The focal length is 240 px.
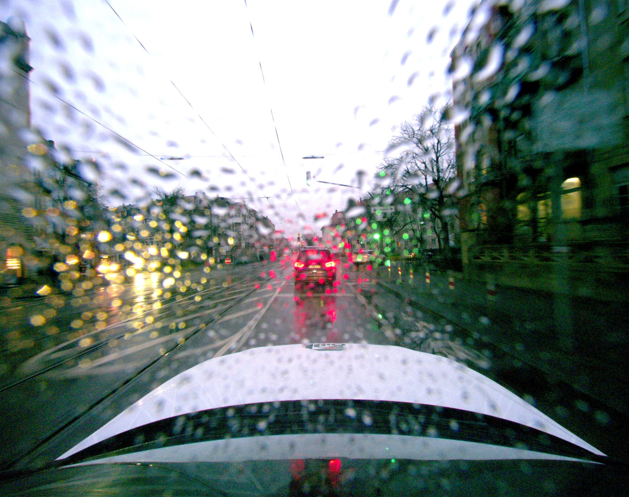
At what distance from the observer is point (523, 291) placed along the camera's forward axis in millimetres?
6975

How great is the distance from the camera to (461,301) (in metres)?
6.25

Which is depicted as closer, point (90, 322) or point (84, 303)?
point (90, 322)

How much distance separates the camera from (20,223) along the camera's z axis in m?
17.3

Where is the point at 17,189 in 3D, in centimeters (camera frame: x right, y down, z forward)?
(-2009, -393, 1722)

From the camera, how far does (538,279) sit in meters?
6.88

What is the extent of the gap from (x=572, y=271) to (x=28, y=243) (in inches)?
1140

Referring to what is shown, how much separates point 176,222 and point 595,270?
40354mm

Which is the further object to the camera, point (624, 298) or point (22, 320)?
point (22, 320)

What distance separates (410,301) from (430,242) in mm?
58092

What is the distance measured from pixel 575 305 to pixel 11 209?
93.2 feet

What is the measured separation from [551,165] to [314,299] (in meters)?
7.78

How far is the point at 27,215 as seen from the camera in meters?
17.8

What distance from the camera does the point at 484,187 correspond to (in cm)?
1652

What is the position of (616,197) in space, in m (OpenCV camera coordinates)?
(7.74, -1.28, 6.02)

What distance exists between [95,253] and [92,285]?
3853cm

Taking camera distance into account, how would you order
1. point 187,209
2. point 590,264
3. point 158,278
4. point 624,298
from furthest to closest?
point 187,209
point 158,278
point 590,264
point 624,298

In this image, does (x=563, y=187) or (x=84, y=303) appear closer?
(x=84, y=303)

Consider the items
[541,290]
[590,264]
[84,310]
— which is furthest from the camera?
[84,310]

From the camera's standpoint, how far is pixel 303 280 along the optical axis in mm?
9751

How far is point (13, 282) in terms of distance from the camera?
15.7 metres

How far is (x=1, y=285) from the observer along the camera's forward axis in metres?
16.1

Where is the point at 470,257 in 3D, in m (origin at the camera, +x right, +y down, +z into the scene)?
(6.43, 0.38, 9.84)
